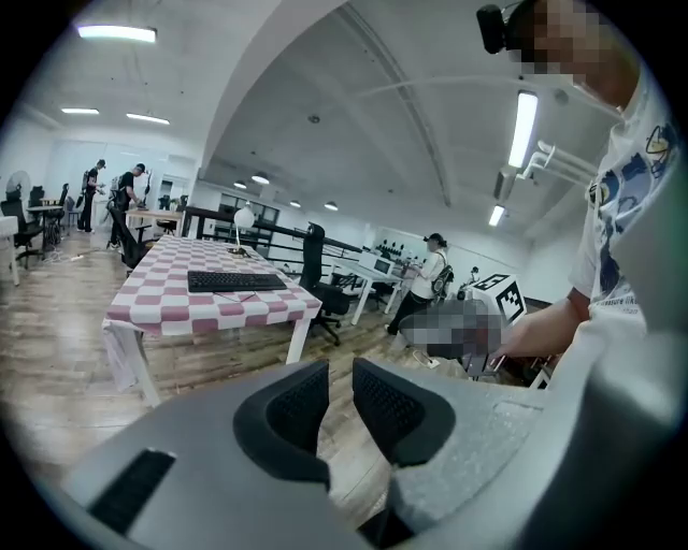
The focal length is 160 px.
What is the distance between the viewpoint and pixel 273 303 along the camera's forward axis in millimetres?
632

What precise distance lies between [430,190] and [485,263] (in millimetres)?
3019

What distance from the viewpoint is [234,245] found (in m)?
1.362

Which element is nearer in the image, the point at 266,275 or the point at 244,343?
the point at 266,275

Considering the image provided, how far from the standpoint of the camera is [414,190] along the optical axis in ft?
15.961

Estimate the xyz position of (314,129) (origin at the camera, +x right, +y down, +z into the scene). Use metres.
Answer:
(-0.671, -3.371, 2.959)

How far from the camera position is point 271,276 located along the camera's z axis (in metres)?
0.830

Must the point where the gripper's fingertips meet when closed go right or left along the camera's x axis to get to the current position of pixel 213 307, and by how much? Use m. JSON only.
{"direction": "left", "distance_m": 0.438}

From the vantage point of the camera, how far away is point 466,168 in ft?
8.997

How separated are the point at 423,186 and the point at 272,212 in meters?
6.139

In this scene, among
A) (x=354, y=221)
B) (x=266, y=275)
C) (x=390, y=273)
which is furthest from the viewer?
(x=354, y=221)

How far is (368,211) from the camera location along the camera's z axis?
6387 mm

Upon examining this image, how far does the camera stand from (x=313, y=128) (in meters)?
2.926

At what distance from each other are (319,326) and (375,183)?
201.55 inches

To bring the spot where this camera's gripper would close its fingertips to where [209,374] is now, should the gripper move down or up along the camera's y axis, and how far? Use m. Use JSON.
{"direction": "down", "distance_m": 0.643}

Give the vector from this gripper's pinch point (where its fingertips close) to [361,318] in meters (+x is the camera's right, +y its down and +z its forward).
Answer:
(0.289, 0.650, 2.512)

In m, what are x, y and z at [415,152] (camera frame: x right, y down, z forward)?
(1.607, -2.786, 2.957)

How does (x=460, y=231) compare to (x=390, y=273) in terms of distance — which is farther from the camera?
(x=460, y=231)

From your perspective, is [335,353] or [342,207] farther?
[342,207]

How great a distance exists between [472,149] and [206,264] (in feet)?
13.781

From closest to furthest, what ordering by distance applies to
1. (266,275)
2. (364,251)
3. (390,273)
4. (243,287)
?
1. (243,287)
2. (266,275)
3. (390,273)
4. (364,251)

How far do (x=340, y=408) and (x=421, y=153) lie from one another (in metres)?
4.533

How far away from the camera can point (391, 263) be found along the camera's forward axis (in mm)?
2351

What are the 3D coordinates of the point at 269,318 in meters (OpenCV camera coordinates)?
(-0.297, 0.171, 0.607)

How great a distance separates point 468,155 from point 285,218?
6.567 m

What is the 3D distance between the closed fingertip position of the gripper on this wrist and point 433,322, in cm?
16.9

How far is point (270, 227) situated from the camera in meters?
1.772
